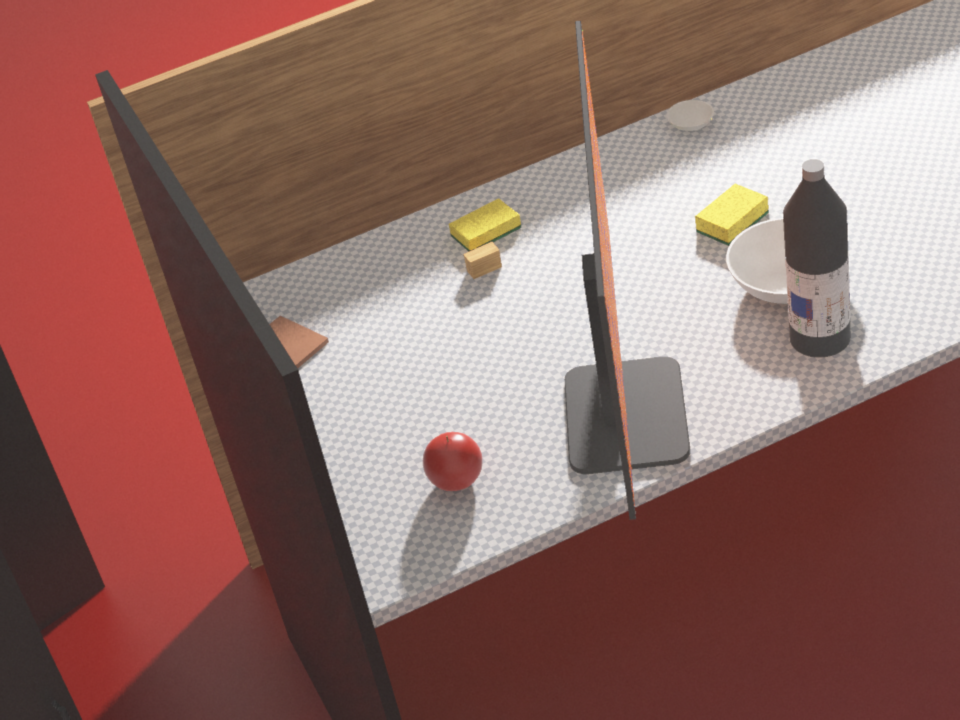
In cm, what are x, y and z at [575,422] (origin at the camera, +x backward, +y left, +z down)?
(-261.9, -13.6, 8.9)

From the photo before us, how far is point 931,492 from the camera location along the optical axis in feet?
11.678

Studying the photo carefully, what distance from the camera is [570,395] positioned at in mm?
2663

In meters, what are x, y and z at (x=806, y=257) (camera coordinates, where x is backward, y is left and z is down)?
(-2.539, -0.452, -0.142)

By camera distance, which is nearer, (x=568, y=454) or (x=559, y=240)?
(x=568, y=454)

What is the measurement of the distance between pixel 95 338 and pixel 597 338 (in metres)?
2.118

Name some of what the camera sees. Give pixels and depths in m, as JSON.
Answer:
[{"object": "block", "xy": [483, 260], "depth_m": 2.902}, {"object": "monitor", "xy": [642, 377], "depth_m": 2.668}]

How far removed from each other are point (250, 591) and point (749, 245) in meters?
1.354

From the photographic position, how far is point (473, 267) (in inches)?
114.19

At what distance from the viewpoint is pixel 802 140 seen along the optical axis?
305.6 centimetres

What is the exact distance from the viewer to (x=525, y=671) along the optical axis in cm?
338.5

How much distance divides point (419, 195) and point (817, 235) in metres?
1.018

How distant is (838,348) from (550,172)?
0.670 meters

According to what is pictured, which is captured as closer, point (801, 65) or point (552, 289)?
point (552, 289)

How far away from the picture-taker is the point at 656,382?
2.656 metres

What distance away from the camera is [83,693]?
351.0 cm

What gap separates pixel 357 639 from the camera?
247.9 centimetres

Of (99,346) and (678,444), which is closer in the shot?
(678,444)
